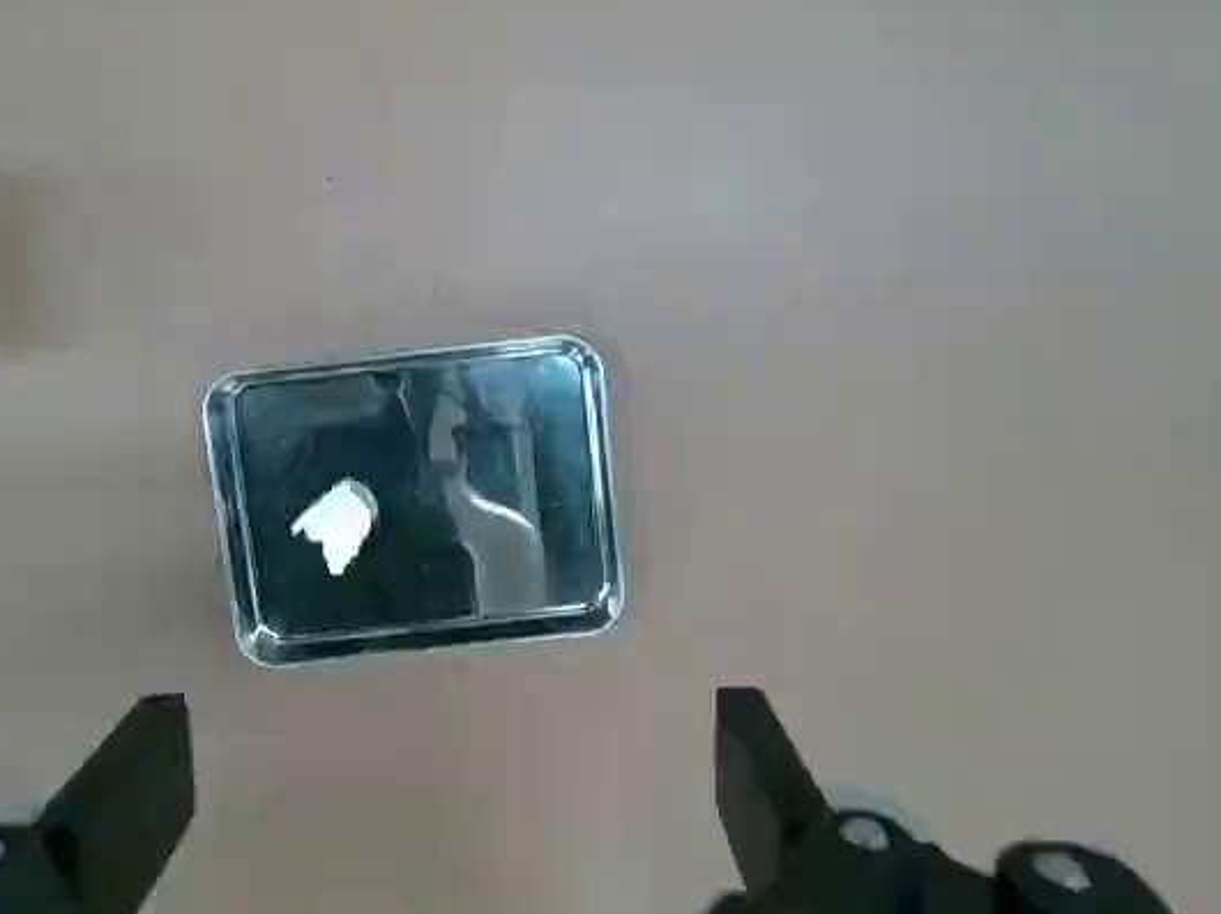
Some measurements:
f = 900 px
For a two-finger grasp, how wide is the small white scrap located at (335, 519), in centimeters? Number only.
5.1
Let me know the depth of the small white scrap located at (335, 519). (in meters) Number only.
0.604
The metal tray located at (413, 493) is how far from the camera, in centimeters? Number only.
60.2
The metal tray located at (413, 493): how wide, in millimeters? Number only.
268
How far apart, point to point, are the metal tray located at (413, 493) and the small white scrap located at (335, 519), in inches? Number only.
2.2
